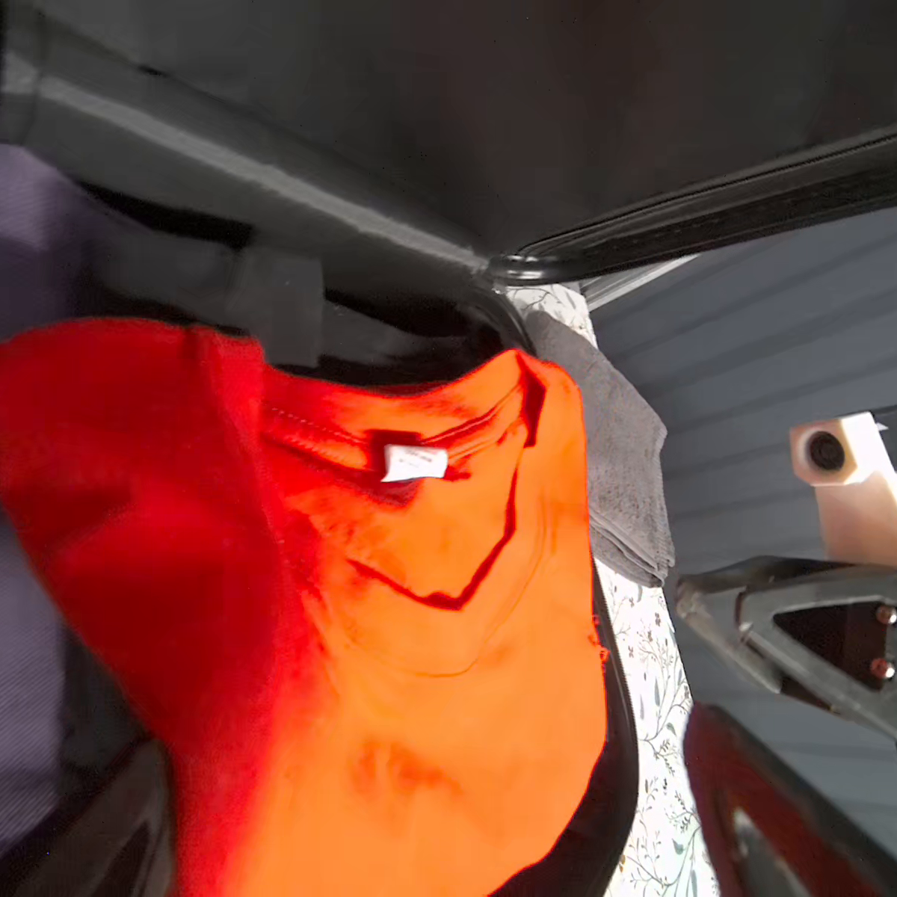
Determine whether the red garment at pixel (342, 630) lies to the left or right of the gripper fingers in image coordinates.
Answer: left
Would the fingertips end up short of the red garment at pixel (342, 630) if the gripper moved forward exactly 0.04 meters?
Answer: Yes.
